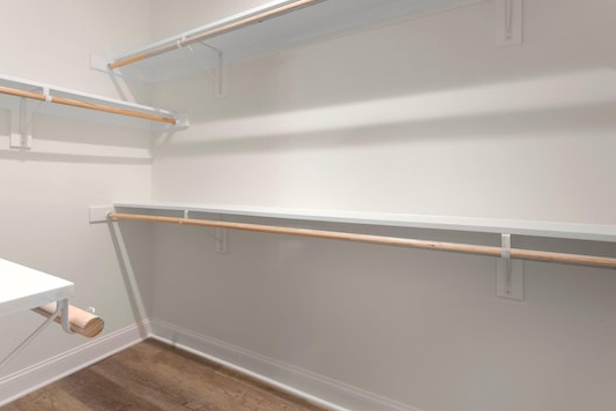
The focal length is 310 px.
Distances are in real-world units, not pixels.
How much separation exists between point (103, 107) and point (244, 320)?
4.59 feet

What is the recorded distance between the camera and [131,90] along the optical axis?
2.11 meters

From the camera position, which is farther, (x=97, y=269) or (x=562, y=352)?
(x=97, y=269)

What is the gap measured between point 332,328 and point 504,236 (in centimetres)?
93

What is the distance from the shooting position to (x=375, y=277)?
1.43 meters

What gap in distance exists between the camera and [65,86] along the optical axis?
70.1 inches

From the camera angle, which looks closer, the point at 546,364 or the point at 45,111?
the point at 546,364

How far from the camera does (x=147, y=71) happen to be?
7.02 feet

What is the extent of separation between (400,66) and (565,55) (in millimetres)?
583

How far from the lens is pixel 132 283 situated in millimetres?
2168

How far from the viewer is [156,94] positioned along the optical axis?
86.5 inches

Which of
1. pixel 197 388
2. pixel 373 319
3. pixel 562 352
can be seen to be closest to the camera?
pixel 562 352

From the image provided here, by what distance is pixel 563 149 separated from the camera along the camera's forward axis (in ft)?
3.45

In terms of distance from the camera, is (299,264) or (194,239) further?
(194,239)

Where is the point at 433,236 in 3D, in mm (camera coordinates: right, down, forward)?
(505, 121, 1214)

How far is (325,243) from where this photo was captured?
1546 mm

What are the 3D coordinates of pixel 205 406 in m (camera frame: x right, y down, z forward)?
(-0.51, 0.99, 1.56)

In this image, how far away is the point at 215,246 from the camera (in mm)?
1930

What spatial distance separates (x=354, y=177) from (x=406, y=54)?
584 mm

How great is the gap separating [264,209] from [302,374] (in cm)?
89

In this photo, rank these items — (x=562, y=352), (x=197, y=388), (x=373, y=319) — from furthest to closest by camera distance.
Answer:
1. (x=197, y=388)
2. (x=373, y=319)
3. (x=562, y=352)

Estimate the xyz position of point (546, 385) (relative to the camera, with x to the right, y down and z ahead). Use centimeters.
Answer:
(87, 65, 112)

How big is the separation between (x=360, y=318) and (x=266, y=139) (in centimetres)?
105
